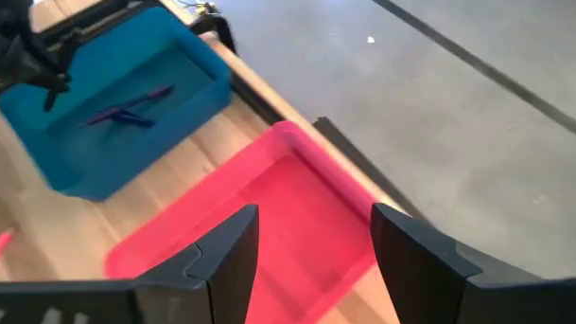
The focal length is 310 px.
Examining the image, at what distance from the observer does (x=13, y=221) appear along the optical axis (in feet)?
1.28

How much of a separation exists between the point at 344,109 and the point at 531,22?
124.7cm

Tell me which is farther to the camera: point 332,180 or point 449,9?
point 449,9

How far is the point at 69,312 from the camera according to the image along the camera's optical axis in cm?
3.6

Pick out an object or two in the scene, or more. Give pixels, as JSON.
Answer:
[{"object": "pink bin", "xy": [208, 228]}]

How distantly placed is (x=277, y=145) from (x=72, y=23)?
1.401 feet

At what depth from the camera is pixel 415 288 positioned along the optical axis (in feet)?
0.25

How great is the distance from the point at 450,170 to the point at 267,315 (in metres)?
1.25

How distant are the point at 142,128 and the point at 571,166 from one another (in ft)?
5.59

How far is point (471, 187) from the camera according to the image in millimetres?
1298

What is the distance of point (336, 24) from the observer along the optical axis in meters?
1.75

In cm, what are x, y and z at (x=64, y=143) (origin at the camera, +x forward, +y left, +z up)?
(43.6, 31.9, 2.6)

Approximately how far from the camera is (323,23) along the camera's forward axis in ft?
5.77

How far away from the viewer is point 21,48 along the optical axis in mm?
299

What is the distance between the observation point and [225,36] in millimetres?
515

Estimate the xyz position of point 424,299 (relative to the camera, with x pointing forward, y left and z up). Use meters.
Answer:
(0.072, -0.032, -0.033)

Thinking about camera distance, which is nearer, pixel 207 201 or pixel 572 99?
pixel 207 201

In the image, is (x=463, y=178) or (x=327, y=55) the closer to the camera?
(x=463, y=178)
